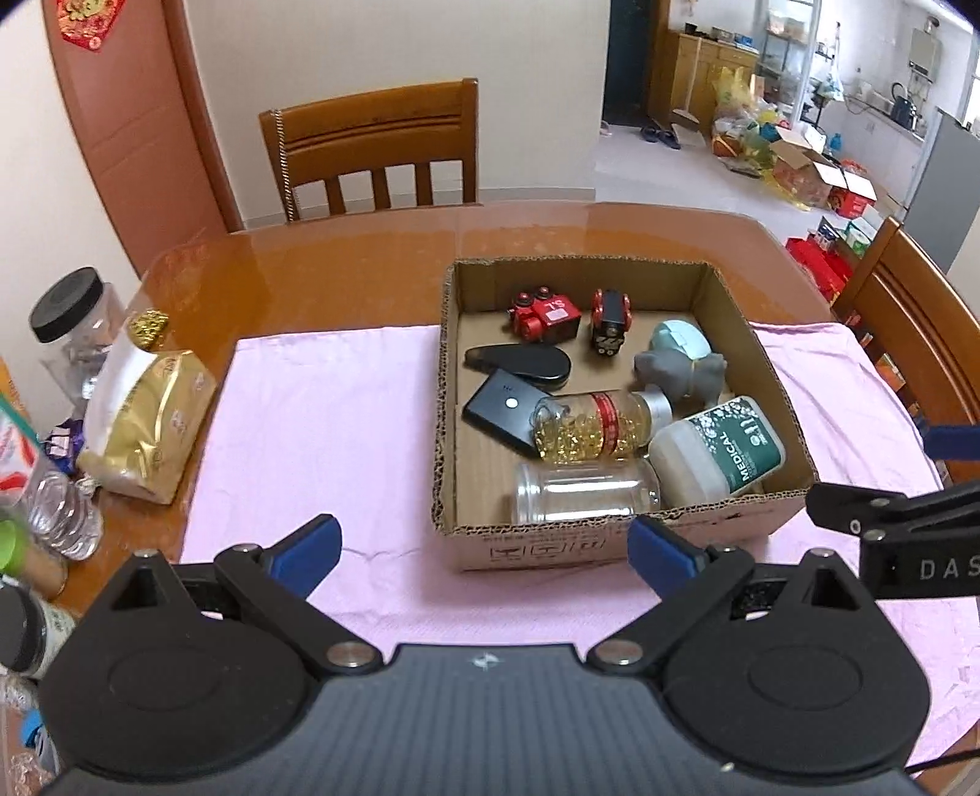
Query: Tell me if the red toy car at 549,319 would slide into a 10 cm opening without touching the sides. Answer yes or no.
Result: yes
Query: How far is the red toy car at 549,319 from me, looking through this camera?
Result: ~37.6 cm
